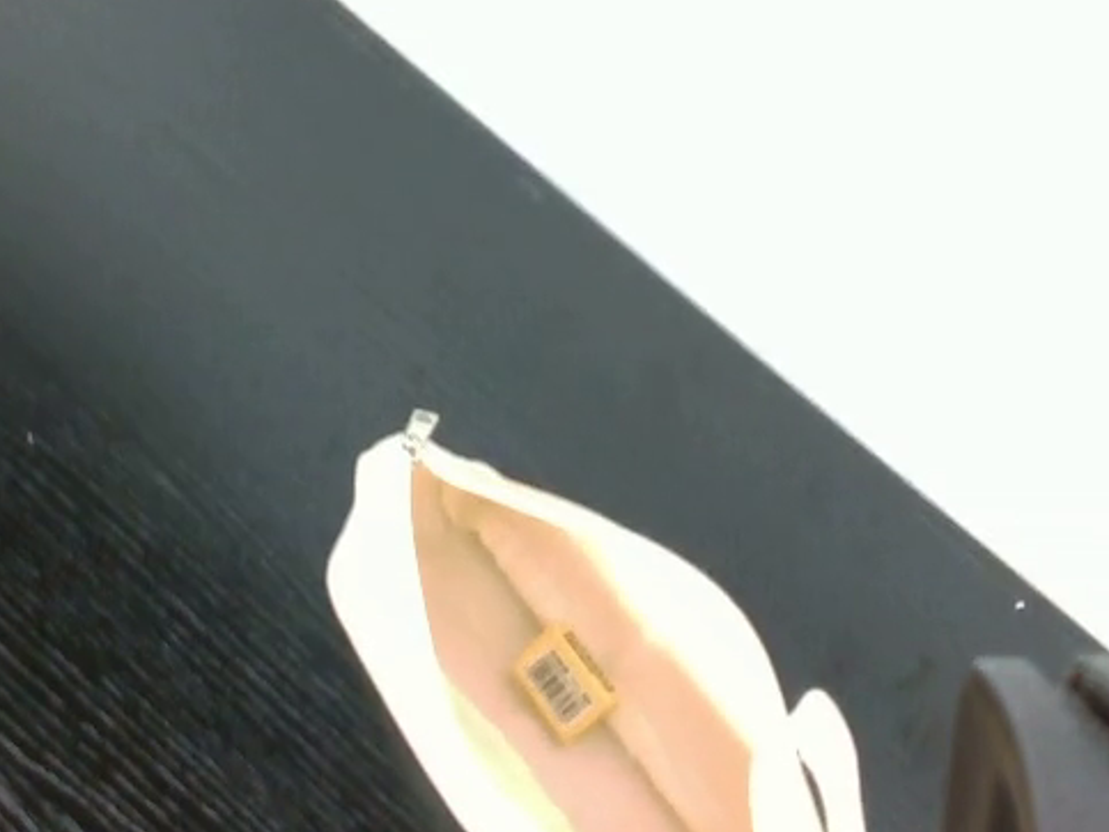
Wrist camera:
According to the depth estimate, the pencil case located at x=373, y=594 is 47.5 centimeters from the camera.
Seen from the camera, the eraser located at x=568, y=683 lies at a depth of 45.3 centimeters.
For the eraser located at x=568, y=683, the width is 2.4 centimeters.
